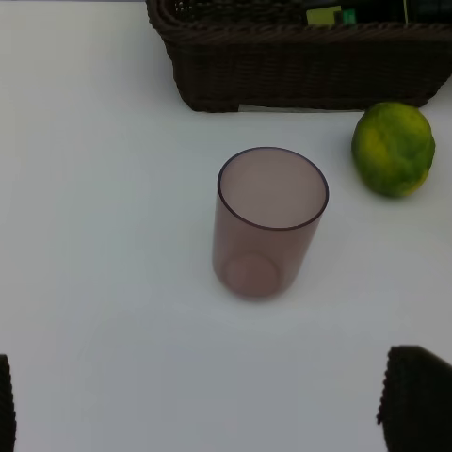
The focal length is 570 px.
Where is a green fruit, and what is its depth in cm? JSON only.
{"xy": [394, 149], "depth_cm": 43.0}
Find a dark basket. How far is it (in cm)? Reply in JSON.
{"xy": [298, 76], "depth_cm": 48.7}
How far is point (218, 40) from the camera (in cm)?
44.4
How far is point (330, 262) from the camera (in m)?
0.430
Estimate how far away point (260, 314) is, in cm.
40.1
